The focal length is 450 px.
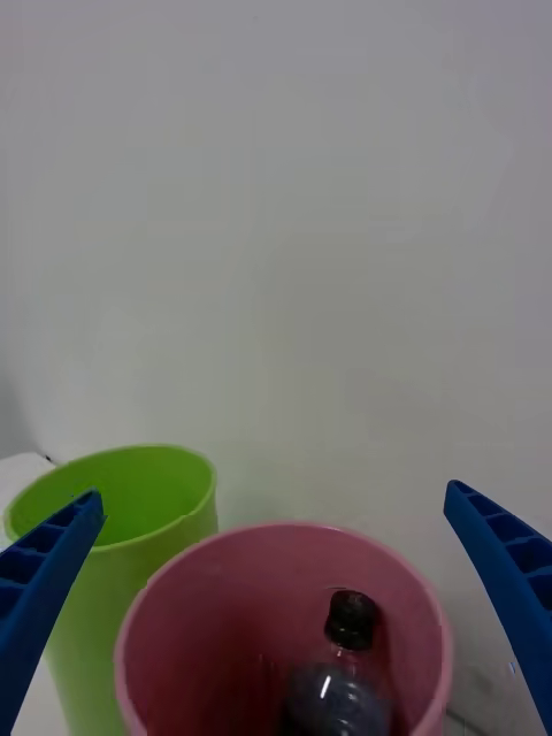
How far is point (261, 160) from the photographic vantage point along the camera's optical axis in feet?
1.224

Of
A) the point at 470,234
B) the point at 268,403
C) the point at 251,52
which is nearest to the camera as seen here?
the point at 470,234

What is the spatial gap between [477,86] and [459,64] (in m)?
0.018

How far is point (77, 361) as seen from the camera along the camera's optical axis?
2.251ft

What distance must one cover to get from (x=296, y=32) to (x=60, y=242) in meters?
0.443

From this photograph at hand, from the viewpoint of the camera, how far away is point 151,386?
0.572 metres

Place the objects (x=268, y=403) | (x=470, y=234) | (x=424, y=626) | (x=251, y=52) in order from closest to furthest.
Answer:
(x=424, y=626)
(x=470, y=234)
(x=251, y=52)
(x=268, y=403)

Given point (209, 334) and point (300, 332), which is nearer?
point (300, 332)

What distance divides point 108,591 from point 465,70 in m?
0.395

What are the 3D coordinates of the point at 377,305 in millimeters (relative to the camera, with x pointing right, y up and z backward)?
(80, 50, -342)

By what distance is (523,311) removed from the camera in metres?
0.281

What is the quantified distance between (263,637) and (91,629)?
0.120 m

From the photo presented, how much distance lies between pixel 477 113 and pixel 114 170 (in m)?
0.390

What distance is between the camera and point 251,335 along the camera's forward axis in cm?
43.4

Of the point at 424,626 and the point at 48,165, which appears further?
the point at 48,165

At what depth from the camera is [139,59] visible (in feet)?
1.408

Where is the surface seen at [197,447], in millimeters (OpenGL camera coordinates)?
(-89, -91, -542)

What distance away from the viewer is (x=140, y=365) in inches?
22.56

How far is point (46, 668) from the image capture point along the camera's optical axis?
1.481ft

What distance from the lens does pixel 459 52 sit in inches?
10.32

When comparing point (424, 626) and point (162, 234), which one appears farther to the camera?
point (162, 234)

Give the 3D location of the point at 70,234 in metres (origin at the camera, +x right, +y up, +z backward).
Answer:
(-0.270, 0.185, -0.604)

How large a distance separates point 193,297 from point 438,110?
0.926 feet
